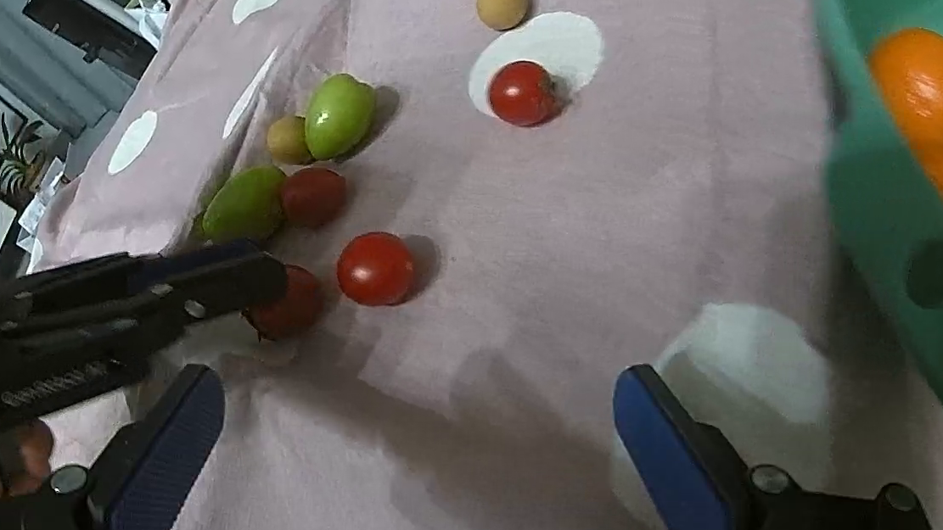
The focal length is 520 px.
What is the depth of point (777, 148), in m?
0.125
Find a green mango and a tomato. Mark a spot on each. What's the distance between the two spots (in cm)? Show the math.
Green mango: at (244, 212), depth: about 24.3 cm
Tomato: at (377, 269), depth: about 18.9 cm
Difference across the image: about 7.4 cm
Depth difference = 24.3 - 18.9 = 5.4 cm
Straight-line distance = sqrt(difference across the image^2 + depth difference^2) = sqrt(7.4^2 + 5.4^2) = 9.2 cm
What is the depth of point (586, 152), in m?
0.190
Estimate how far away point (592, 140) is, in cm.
19.2
